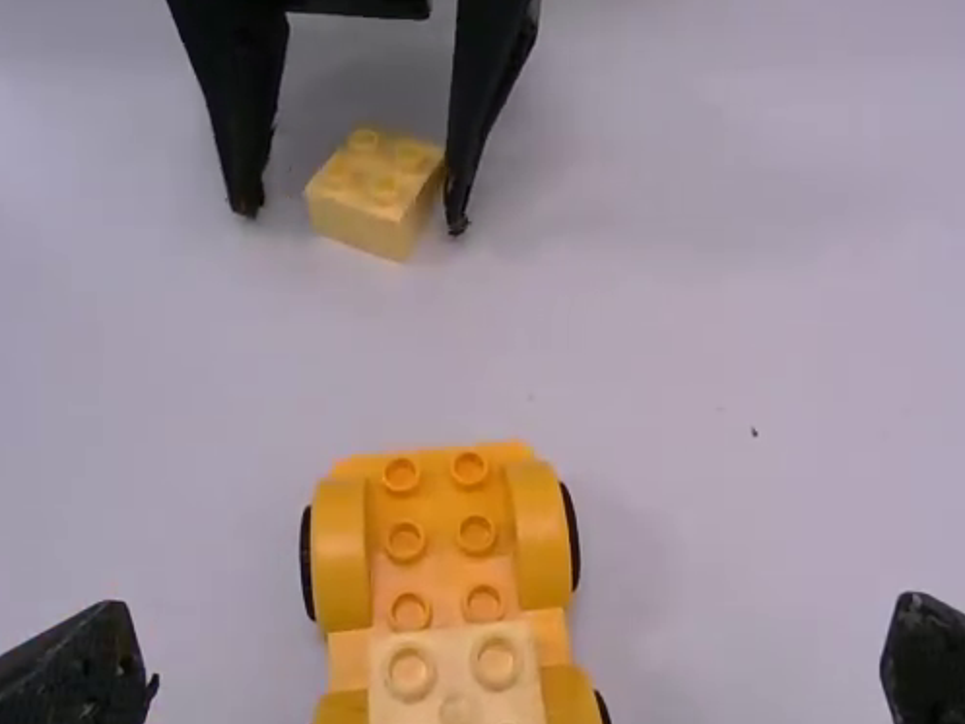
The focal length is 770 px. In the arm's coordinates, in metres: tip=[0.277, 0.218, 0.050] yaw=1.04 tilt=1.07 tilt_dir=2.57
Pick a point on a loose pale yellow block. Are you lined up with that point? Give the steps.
Loose pale yellow block: at (375, 195)
Spot straight below the gripper: (495, 717)
Error right in the image ~ -0.037 m
Error up in the image ~ 0.149 m
Image right, in the arm's axes = (cos(yaw), sin(yaw)) = (cos(1.04), sin(1.04)) = (0.506, 0.862)
Image up, in the arm's axes = (-sin(yaw), cos(yaw)) = (-0.862, 0.506)
Move = error right * image right + error up * image up = -0.037 * (0.506, 0.862) + 0.149 * (-0.862, 0.506) = (-0.147, 0.044) m
New position = tip + move = (0.277, 0.218) + (-0.147, 0.044) = (0.130, 0.262) m
Distance to move = sqrt((-0.147)**2 + 0.044**2) = 0.153 m
Lined up (within 0.02 m)? 0.153 >= 0.02, so no
